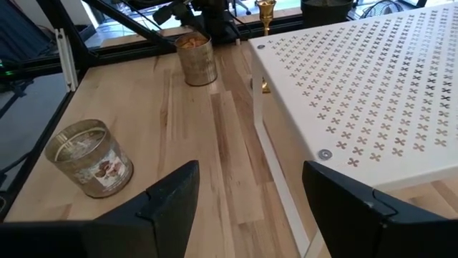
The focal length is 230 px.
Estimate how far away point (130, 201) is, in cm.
6.7
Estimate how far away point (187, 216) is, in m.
0.087
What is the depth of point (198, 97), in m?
0.486
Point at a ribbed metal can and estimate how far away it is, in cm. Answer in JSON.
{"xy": [83, 150], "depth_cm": 31.0}
